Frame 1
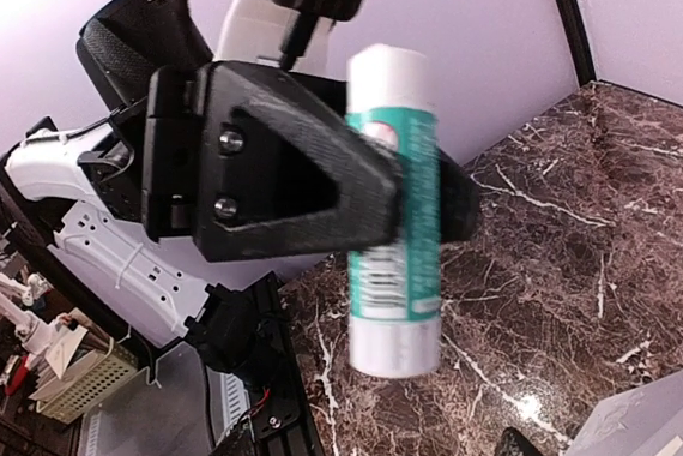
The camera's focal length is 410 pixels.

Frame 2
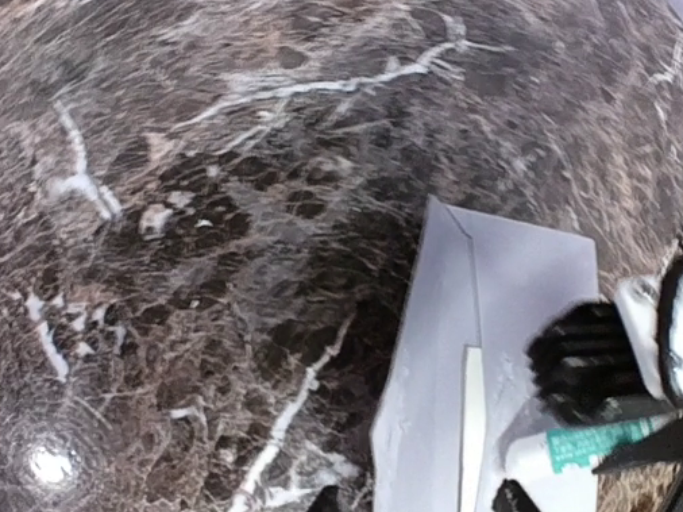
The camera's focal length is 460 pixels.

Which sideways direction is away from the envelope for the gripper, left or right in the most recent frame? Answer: left
